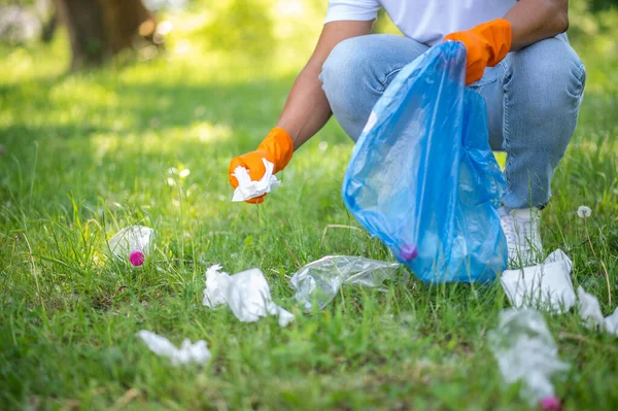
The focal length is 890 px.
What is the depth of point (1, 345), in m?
1.850
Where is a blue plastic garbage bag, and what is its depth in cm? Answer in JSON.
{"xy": [430, 173], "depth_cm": 193.2}
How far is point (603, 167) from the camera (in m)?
2.723
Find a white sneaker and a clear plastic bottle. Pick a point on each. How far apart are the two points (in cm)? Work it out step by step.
White sneaker: at (521, 236), depth ≈ 226.0 cm
Clear plastic bottle: at (132, 244), depth ≈ 218.0 cm
Offset in the image plane ≈ 97.2 cm
Depth offset = 226.0 - 218.0 = 8.0 cm
Distance = √(offset in the image plane² + depth offset²) = √(97.2² + 8.0²) = 97.5 cm
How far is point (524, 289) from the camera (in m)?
1.874
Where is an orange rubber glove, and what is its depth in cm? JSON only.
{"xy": [268, 151], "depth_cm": 215.0}
